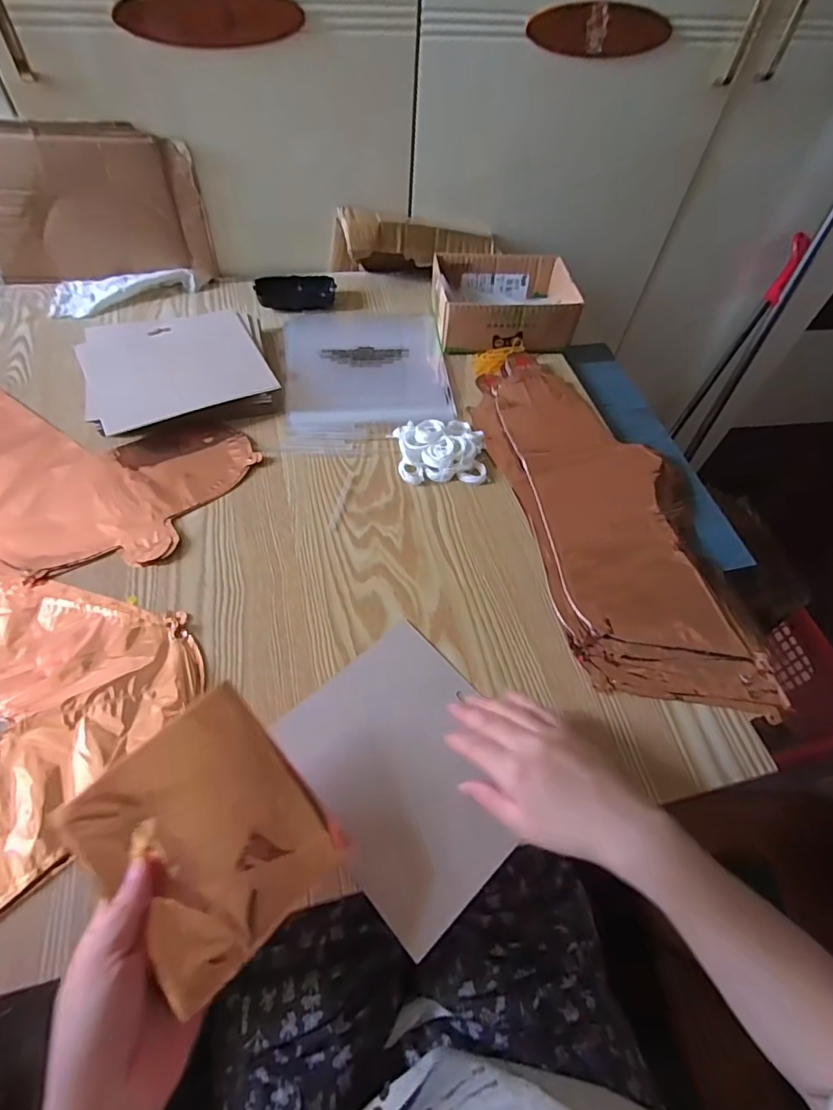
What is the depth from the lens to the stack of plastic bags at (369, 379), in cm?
66.2
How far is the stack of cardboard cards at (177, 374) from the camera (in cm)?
60.0
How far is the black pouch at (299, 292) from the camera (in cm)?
73.3
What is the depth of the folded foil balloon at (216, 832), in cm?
32.3
